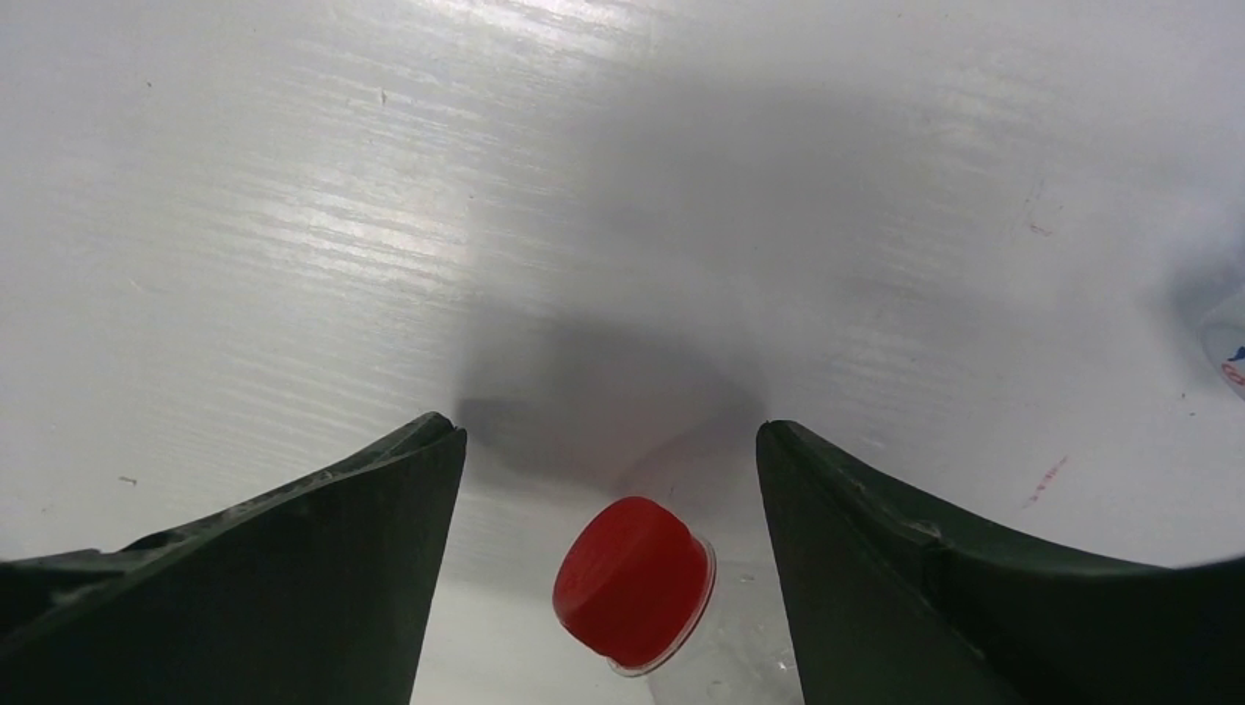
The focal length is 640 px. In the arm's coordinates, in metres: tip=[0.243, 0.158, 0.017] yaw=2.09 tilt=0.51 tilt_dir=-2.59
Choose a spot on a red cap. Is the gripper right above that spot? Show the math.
Red cap: pixel (634, 580)
Where the gripper would land: (608, 412)
Gap right in the picture ≈ 0.006 m
Gap up in the picture ≈ -0.023 m
Picture right, in the arm's axes = (cos(yaw), sin(yaw)) = (cos(2.09), sin(2.09)) = (-0.496, 0.868)
Picture up, in the arm's axes = (-sin(yaw), cos(yaw)) = (-0.868, -0.496)
Move = gap right × picture right + gap up × picture up = 0.006 × (-0.496, 0.868) + (-0.023) × (-0.868, -0.496) = (0.017, 0.017) m
Goal = tip + move = (0.243, 0.158) + (0.017, 0.017) = (0.260, 0.175) m
Distance to move = √(0.017² + 0.017²) = 0.024 m
Lined up (within 0.02 m)? 0.024 ≥ 0.02, so no
